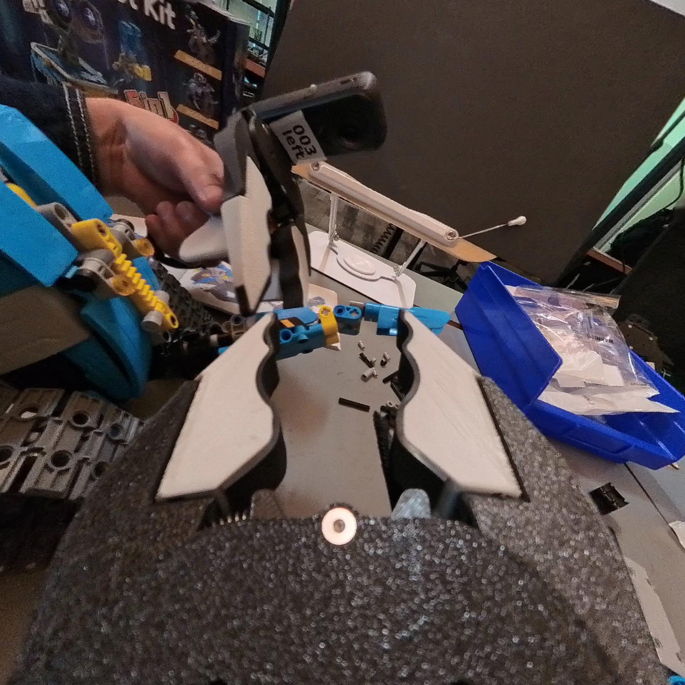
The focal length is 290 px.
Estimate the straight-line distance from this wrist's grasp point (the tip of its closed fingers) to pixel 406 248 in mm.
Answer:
3118

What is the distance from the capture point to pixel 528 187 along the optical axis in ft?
1.145

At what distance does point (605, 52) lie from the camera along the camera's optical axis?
0.315m

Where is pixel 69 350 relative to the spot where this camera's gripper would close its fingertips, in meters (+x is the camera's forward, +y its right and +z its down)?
(-0.039, -0.107, 0.018)

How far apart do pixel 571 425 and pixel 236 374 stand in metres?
0.372

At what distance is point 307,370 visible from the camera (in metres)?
0.285

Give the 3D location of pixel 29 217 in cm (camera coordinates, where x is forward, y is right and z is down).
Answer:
(9.3, -10.2, -4.1)

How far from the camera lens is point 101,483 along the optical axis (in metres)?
0.062

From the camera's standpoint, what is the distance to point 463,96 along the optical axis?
1.106ft

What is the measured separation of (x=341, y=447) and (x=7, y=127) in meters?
0.241

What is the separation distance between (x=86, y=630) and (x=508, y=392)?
1.272ft

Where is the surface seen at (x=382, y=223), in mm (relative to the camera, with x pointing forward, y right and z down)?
(3487, 483, -1448)

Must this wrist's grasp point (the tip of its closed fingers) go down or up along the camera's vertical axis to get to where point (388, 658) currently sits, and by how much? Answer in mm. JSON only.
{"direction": "down", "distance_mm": 57}

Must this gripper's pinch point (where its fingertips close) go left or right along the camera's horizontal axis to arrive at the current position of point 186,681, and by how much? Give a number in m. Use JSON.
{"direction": "left", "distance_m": 0.019}

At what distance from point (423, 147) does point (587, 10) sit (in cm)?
20.7

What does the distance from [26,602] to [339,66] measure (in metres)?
0.511

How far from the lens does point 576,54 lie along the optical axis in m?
0.318

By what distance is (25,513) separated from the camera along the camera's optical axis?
13.1cm

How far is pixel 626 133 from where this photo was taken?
1.073 feet

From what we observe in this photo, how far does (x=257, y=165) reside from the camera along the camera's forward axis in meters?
0.183

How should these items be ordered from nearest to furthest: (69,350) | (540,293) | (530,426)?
(530,426)
(69,350)
(540,293)

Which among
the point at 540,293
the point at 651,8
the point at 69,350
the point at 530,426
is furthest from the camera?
the point at 540,293

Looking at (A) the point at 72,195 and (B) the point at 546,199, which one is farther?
(B) the point at 546,199

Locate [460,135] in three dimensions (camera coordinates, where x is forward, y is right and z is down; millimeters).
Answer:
(346, 142, -249)

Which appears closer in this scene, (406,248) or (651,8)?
(651,8)

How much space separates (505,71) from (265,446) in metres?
0.470
